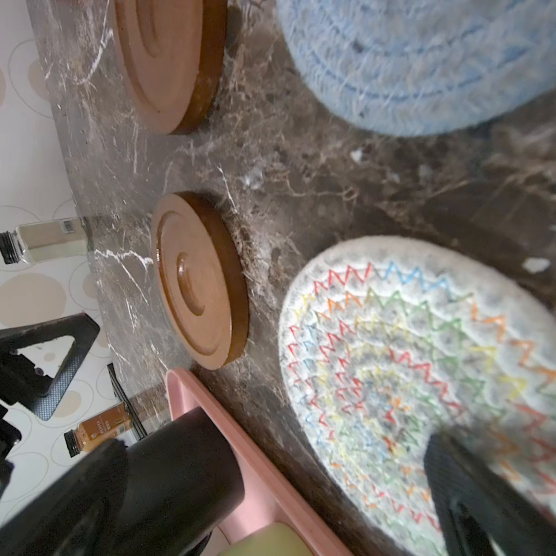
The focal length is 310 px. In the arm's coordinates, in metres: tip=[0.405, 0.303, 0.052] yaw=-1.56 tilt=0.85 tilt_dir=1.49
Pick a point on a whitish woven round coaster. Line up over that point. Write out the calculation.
Whitish woven round coaster: at (419, 346)
Going straight down, the gripper lands at: (347, 398)
Offset right in the image ≈ 0.021 m
Offset up in the image ≈ 0.033 m
Image right, in the arm's axes = (cos(yaw), sin(yaw)) = (cos(-1.56), sin(-1.56)) = (0.011, -1.000)
Image up, in the arm's axes = (-sin(yaw), cos(yaw)) = (1.000, 0.011)
Move = offset right · image right + offset up · image up = 0.021 · (0.011, -1.000) + 0.033 · (1.000, 0.011) = (0.033, -0.021) m
Target = tip + move = (0.405, 0.303) + (0.033, -0.021) = (0.438, 0.282) m
Distance to move = √(0.033² + (-0.021)²) = 0.039 m
Lined up already (within 0.02 m)? 0.039 ≥ 0.02, so no
